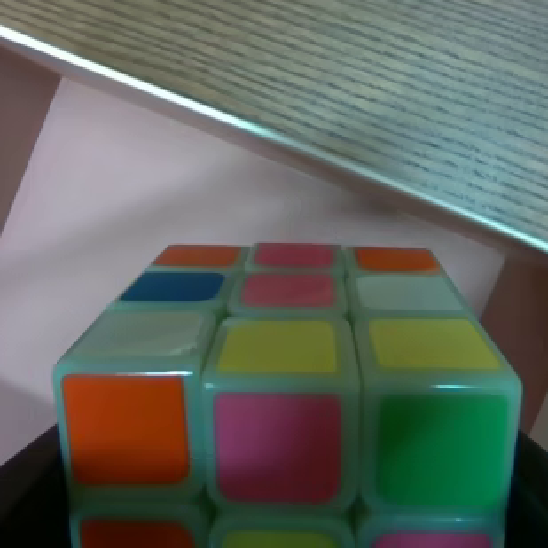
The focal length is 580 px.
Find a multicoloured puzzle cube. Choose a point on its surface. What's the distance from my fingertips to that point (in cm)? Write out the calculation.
Where the fingertips would meet: at (277, 437), depth ≈ 9.5 cm
Multicoloured puzzle cube: at (286, 380), depth ≈ 6.7 cm
Forward = object depth − fingertip depth = 6.7 − 9.5 = -2.8 cm
Right of the fingertips ≈ 0.1 cm
Down from the fingertips ≈ -1.7 cm
Total distance = √(forward² + right² + down²) = √((-2.8)² + 0.1² + (-1.7)²) = 3.3 cm
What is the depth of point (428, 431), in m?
0.07
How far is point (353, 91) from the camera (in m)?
0.22
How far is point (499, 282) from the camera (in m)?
0.21
